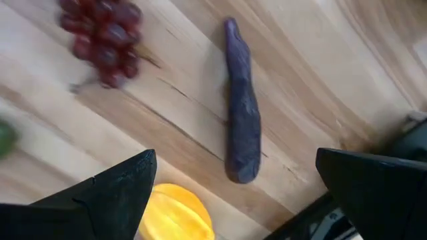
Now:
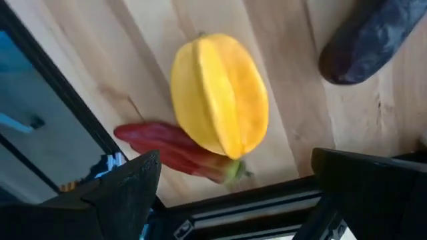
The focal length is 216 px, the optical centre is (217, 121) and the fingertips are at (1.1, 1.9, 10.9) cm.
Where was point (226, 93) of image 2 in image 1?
[170, 225]
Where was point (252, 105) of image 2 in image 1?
[193, 225]
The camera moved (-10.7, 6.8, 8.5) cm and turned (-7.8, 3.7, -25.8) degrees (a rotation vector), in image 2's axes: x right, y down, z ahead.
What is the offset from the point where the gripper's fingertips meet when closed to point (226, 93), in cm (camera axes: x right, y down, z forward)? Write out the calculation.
Same point in image 1: (170, 225)
Lens distortion: small
Without the rotation = (170, 225) rotated by (7.8, -3.7, 25.8) degrees = (125, 161)
Parallax in x = 125 - 226 = -101 px
Pixels from centre = 125 - 217 = -92 px
Depth = (focal length * move right - pixels from centre * move ahead) / parallax = (216 * (-10.7) - (-92) * 8.5) / (-101) = (-2311.2 - (-782)) / (-101) = -1529.2 / (-101) = 15.1 cm
Right of the camera = (x - centre x) * depth / focal length = (226 - 217) * 15.1 / 216 = 0.6 cm
Down from the camera = (y - centre y) * depth / focal length = (93 - 121) * 15.1 / 216 = -2.0 cm
Offset = (right, down, depth) - fingertips = (0.6, -2.0, 15.1) - (1.1, 1.9, 10.9) = (-0.5, -3.9, 4.2) cm
If I closed now, would that point be between the fingertips? no
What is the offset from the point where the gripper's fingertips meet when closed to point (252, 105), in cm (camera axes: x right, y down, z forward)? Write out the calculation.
Same point in image 1: (193, 225)
Lens distortion: small
Without the rotation = (193, 225) rotated by (7.8, -3.7, 25.8) degrees = (145, 170)
Parallax in x = 145 - 252 = -107 px
Pixels from centre = 145 - 217 = -72 px
Depth = (focal length * move right - pixels from centre * move ahead) / parallax = (216 * (-10.7) - (-72) * 8.5) / (-107) = (-2311.2 - (-612)) / (-107) = -1699.2 / (-107) = 15.9 cm
Right of the camera = (x - centre x) * depth / focal length = (252 - 217) * 15.9 / 216 = 2.6 cm
Down from the camera = (y - centre y) * depth / focal length = (105 - 121) * 15.9 / 216 = -1.2 cm
Offset = (right, down, depth) - fingertips = (2.6, -1.2, 15.9) - (1.1, 1.9, 10.9) = (1.5, -3.1, 5.0) cm
If I closed now, would that point be between the fingertips? no
